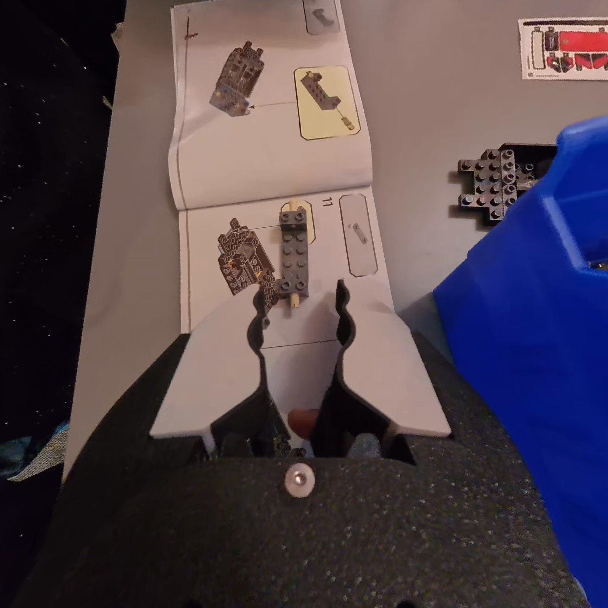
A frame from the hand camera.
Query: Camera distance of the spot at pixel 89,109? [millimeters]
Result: 220mm.
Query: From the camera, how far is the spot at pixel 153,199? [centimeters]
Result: 17.5cm.
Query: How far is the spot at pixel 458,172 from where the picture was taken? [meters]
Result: 0.165m.
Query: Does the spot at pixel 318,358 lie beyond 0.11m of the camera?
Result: Yes.
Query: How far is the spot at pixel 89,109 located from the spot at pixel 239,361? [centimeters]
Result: 28.5cm.
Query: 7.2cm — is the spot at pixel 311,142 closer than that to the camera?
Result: No.
